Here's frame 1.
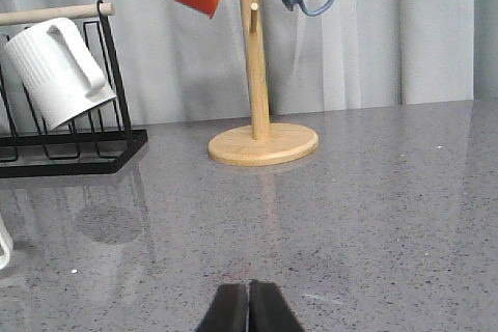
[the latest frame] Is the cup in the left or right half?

left

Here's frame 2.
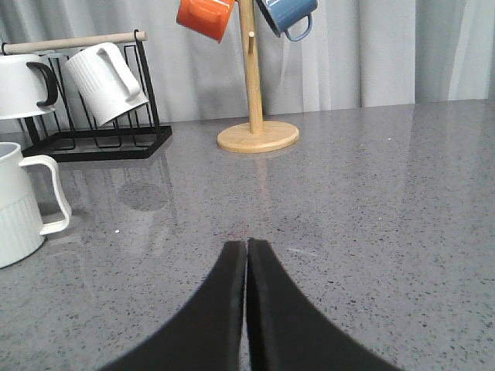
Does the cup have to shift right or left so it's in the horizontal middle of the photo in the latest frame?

right

